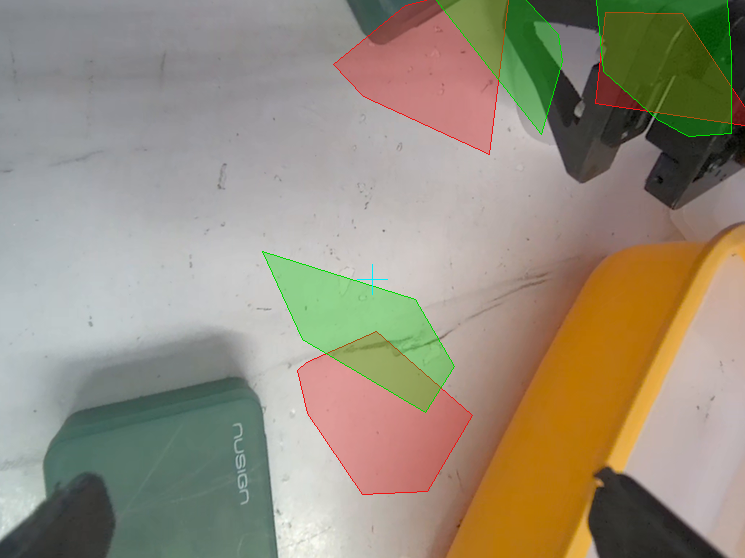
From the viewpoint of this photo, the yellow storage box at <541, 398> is 228 millimeters away.
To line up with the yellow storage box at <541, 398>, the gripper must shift right.
